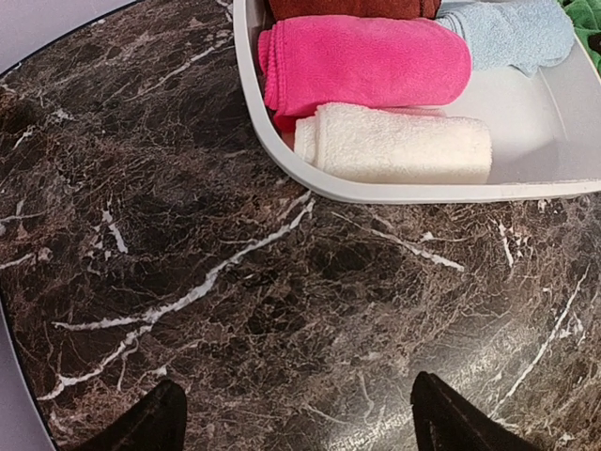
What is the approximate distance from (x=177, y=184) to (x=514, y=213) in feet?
0.949

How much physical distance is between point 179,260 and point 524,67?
1.306ft

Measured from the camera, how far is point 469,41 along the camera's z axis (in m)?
0.227

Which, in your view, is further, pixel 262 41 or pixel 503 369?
pixel 503 369

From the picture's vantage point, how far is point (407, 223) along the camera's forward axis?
9.28 inches

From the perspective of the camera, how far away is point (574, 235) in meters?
0.248

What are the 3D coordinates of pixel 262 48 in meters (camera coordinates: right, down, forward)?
(-0.020, -0.117, 0.190)

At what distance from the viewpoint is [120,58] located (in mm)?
250

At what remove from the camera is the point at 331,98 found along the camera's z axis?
0.197 metres

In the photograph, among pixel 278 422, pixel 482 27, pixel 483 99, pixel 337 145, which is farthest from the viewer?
pixel 483 99

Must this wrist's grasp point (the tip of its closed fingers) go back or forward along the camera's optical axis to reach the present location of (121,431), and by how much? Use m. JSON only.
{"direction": "back", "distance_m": 0.032}

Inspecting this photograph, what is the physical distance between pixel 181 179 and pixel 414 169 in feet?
0.535

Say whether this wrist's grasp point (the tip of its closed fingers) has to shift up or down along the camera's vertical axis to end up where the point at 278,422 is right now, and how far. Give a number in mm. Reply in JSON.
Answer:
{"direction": "down", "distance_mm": 83}

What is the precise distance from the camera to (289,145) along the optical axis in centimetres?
20.0

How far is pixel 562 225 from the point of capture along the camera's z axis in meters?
0.249

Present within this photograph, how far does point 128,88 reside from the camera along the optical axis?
24.3 cm

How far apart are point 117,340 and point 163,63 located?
0.775 feet

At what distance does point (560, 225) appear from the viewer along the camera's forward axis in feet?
0.817

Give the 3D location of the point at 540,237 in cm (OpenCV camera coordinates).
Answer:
(23.6, 1.0, 24.4)

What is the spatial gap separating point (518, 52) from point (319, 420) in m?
0.369

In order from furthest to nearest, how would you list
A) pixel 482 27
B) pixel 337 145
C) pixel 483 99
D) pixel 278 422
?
pixel 483 99
pixel 482 27
pixel 278 422
pixel 337 145

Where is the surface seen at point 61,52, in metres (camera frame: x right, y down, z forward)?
(-0.250, -0.188, 0.250)

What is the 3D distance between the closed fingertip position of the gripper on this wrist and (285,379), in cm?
12.4

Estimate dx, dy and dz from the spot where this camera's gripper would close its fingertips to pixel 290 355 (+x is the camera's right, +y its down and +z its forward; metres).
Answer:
(-0.004, 0.034, 0.117)

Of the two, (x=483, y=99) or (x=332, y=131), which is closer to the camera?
(x=332, y=131)

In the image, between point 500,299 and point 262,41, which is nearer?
point 262,41
